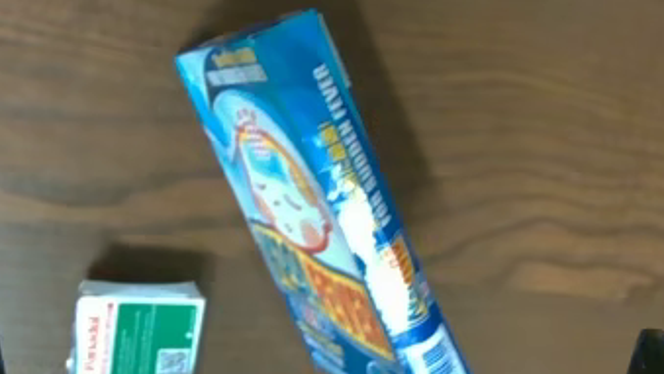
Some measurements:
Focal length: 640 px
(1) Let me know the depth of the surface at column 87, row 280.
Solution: 273 mm
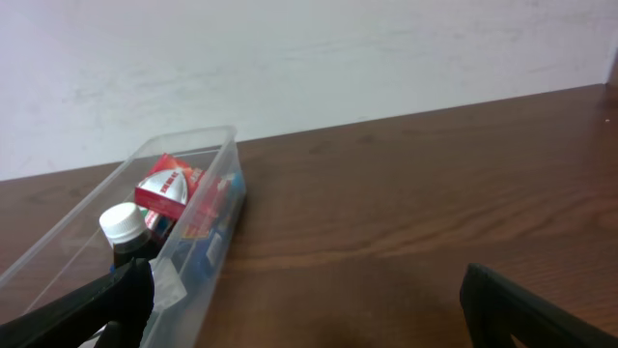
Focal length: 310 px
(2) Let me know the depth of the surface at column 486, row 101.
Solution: 591 mm
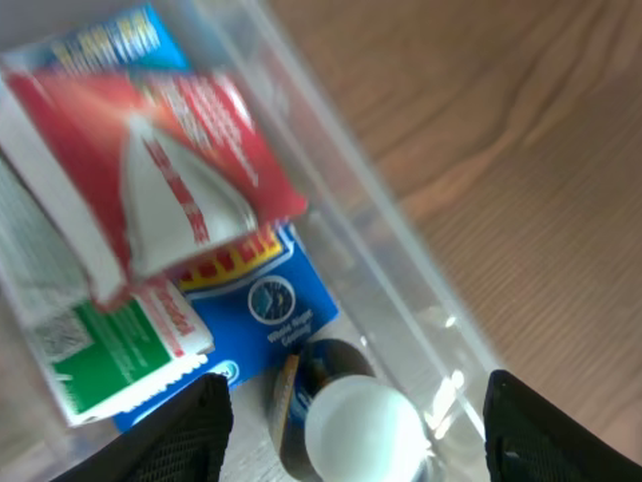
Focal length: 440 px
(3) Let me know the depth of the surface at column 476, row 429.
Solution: 233 mm
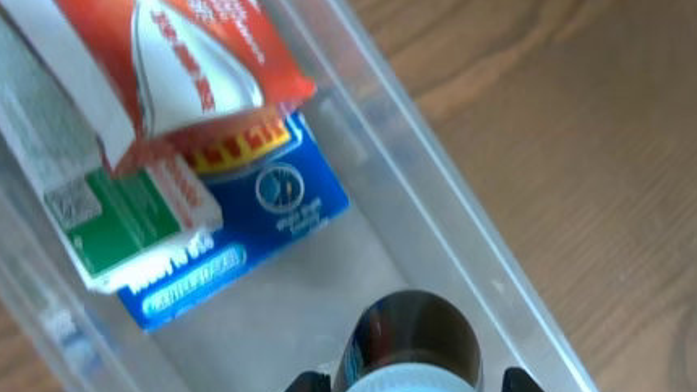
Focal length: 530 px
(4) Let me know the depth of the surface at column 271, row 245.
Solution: 228 mm
